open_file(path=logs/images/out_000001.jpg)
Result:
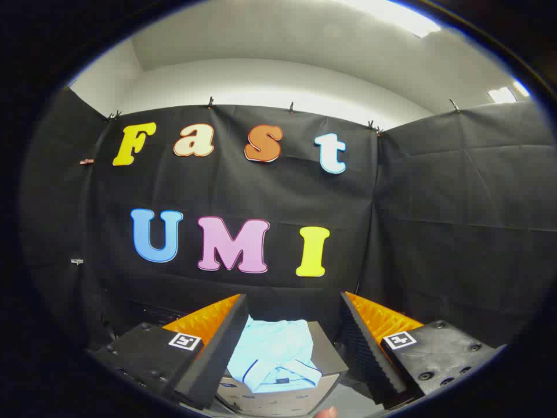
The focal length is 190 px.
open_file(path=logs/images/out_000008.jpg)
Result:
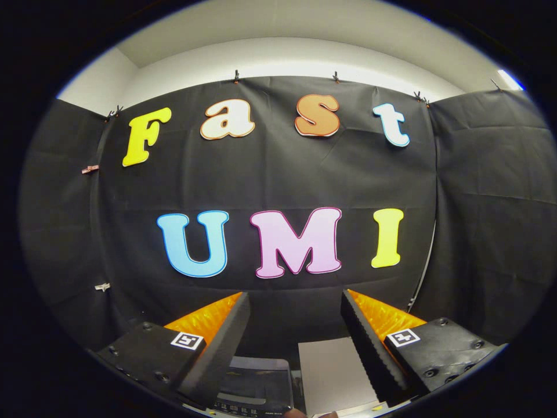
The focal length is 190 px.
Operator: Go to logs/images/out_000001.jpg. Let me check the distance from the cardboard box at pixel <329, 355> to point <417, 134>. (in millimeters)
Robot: 1244 mm
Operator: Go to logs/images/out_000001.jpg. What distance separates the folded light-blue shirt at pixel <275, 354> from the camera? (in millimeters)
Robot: 325 mm
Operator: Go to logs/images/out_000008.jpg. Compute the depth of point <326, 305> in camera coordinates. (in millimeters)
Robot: 718 mm
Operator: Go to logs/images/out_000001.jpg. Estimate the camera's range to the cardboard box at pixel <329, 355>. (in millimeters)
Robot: 327 mm
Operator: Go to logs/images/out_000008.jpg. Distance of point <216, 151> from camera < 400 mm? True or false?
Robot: false
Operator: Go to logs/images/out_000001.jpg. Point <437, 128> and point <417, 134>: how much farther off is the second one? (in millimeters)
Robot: 144 mm
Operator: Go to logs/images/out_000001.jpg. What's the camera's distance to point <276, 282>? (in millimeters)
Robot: 901 mm
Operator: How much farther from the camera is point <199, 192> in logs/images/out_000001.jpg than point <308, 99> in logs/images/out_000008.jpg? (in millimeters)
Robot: 165 mm
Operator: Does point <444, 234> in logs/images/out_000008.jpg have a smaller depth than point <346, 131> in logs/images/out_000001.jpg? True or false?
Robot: true
